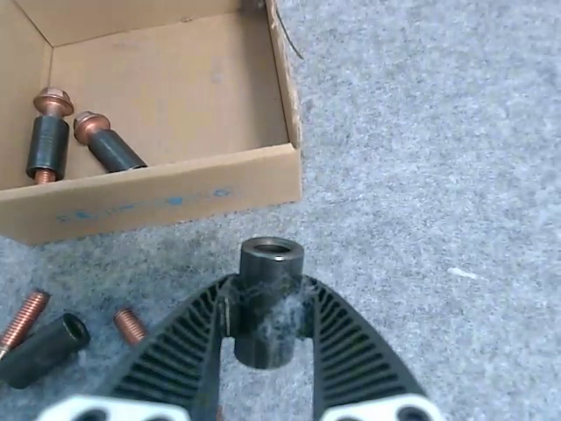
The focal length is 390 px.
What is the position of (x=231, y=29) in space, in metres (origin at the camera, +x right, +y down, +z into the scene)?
(-0.039, -0.120, 0.262)

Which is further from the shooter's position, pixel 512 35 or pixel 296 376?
pixel 512 35

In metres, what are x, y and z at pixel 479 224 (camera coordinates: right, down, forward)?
(0.095, 0.007, 0.200)

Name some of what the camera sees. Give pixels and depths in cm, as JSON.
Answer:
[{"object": "sleeve", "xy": [266, 310], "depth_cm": 11.2}]

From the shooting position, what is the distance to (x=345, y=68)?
24.6 centimetres

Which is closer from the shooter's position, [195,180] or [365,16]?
[195,180]

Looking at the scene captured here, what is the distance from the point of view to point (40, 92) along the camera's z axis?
232 mm

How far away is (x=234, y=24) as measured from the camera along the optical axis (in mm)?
264

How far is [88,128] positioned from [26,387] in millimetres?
135

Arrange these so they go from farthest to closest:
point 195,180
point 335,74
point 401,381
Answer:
point 335,74, point 195,180, point 401,381

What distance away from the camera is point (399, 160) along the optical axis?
218 mm

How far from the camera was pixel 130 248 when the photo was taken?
21.0 centimetres

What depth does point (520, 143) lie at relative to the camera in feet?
0.708

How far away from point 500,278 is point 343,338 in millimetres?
126

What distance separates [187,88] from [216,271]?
119mm

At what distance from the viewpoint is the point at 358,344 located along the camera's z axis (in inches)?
3.74

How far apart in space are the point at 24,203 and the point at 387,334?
171 millimetres

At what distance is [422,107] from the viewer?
9.05 inches
